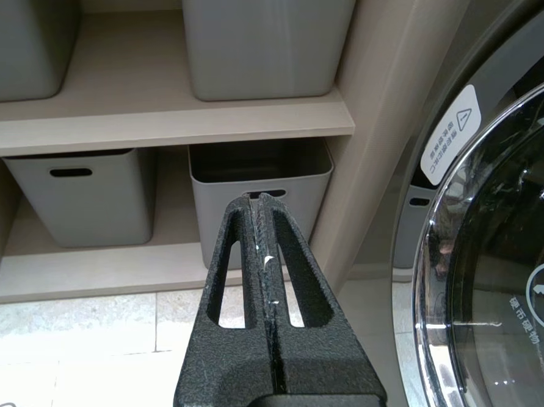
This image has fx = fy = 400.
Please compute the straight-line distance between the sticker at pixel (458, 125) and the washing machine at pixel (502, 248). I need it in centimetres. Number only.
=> 12.9
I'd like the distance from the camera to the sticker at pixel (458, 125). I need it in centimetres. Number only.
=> 34.0
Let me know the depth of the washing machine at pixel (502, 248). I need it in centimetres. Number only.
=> 37.1
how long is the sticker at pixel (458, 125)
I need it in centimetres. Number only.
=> 8.1
